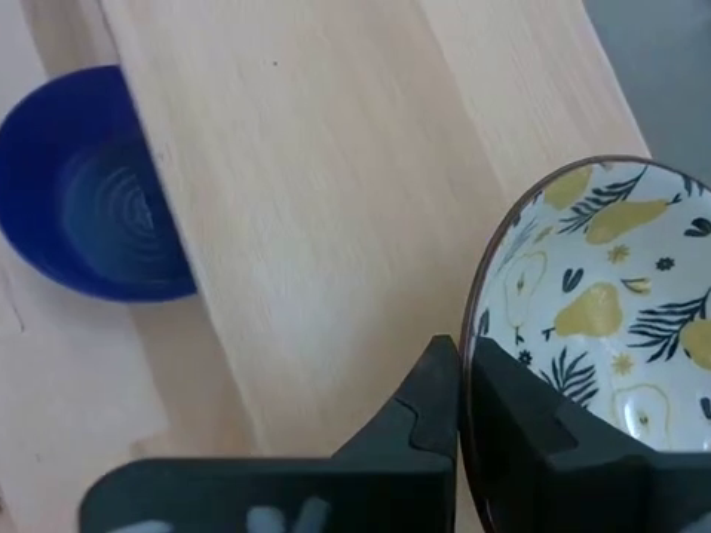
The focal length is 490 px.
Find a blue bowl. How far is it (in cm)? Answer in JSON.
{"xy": [73, 186], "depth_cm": 23.8}
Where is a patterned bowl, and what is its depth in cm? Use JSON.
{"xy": [637, 299], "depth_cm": 14.9}
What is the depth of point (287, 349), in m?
0.126
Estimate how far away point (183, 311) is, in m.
0.254
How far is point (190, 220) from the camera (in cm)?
12.4
